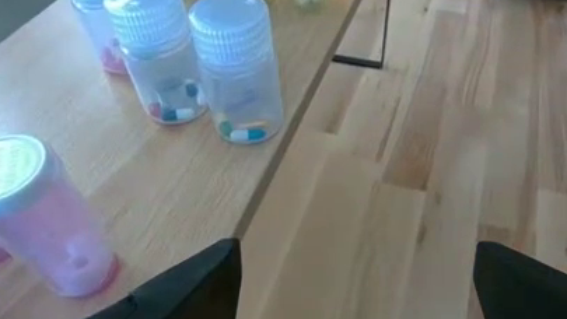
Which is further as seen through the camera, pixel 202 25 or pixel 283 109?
pixel 283 109

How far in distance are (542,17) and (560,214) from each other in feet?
0.96

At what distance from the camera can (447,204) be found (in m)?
0.35

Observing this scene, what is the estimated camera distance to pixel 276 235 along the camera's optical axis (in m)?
0.35

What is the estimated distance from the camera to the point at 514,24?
0.51m

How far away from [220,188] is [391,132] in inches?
9.88

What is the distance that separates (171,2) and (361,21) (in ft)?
1.26

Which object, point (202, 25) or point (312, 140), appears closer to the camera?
point (202, 25)

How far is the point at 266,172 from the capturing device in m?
0.21

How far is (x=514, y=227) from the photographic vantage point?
1.097ft

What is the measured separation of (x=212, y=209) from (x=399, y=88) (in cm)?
31.3

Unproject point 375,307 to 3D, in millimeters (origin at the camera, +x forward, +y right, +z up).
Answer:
(306, 64, -103)

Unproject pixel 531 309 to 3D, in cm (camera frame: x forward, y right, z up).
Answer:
(7.8, 4.6, -2.8)

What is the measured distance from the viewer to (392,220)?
0.35 m

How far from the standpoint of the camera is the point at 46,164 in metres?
0.14

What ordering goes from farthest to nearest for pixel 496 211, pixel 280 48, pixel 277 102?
pixel 496 211 > pixel 280 48 > pixel 277 102

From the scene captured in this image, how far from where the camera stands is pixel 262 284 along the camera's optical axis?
32.8 cm

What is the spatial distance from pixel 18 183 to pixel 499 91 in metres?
0.43

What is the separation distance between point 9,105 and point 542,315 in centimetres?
26.5

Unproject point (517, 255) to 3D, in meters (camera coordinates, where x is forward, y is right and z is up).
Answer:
(0.090, 0.049, -0.020)

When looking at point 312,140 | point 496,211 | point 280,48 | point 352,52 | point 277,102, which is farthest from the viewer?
point 352,52

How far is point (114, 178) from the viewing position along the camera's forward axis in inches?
8.31
